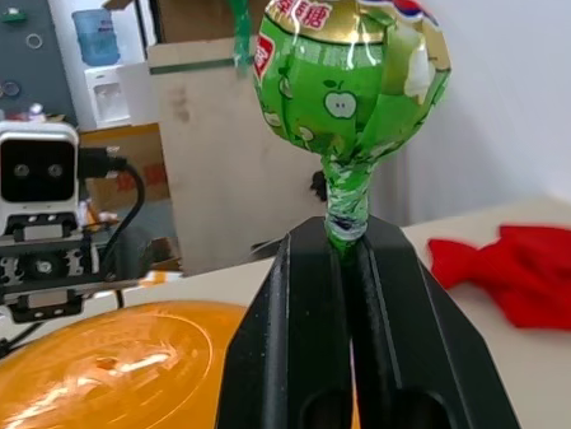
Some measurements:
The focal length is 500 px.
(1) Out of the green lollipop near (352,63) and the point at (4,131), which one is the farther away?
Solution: The point at (4,131)
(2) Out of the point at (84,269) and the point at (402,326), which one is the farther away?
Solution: The point at (84,269)
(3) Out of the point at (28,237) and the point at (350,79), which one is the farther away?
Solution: The point at (28,237)
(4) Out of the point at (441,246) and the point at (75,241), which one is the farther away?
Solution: The point at (441,246)
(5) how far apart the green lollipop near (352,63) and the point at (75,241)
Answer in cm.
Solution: 25.5 cm
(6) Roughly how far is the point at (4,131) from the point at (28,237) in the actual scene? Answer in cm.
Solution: 7.2 cm
